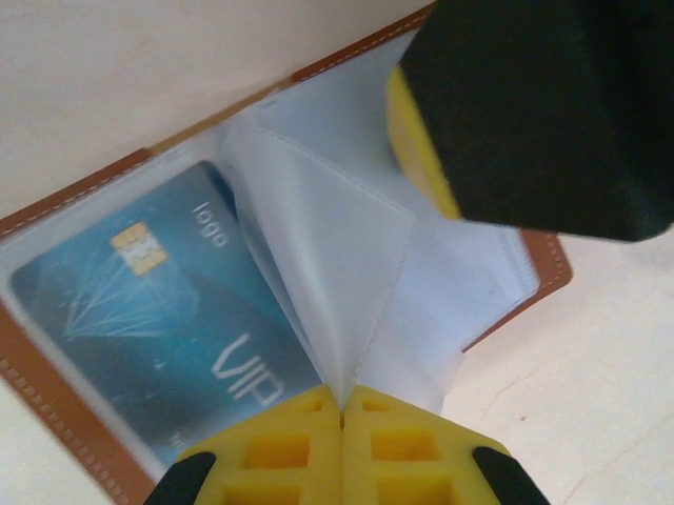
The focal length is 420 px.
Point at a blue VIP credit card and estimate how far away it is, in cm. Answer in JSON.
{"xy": [155, 300], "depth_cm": 10.2}
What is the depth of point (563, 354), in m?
0.165
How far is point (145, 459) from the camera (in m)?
0.108
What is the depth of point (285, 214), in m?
0.105
